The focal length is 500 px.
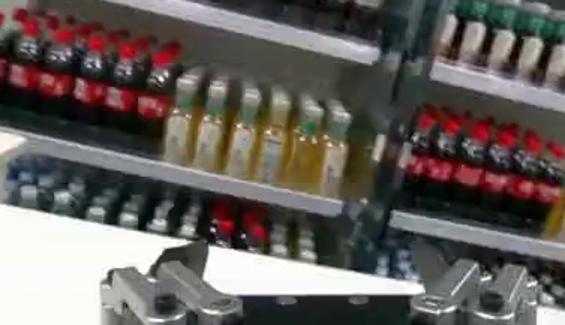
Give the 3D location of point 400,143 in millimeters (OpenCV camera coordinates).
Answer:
(252, -43, 1052)

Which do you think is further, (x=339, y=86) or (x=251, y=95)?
(x=339, y=86)

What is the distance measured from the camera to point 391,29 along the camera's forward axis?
1.072 metres

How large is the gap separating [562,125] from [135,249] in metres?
1.418

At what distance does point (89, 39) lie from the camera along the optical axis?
111.1cm

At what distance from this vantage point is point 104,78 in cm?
108.1

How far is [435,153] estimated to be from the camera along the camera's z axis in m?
1.185

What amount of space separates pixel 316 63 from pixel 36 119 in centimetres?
73.2

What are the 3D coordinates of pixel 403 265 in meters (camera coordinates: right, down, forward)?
(0.315, 0.265, 1.299)

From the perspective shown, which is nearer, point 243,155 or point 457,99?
point 243,155

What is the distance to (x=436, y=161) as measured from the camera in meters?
1.186

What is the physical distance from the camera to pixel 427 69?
3.376 ft

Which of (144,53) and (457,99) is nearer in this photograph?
(144,53)

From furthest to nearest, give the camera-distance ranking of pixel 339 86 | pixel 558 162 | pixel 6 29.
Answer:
pixel 339 86 > pixel 558 162 > pixel 6 29

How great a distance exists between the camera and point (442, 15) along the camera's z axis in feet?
3.285

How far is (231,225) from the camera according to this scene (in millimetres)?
1192

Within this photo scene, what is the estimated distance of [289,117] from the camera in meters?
1.184

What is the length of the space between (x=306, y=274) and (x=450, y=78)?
0.731m

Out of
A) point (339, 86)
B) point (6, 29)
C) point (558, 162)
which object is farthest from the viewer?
point (339, 86)

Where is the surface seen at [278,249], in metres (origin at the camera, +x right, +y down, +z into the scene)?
(-0.010, 0.205, 1.199)

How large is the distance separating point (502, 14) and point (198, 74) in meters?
0.746

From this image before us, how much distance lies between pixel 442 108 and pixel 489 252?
437 mm

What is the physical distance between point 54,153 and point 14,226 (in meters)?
0.556
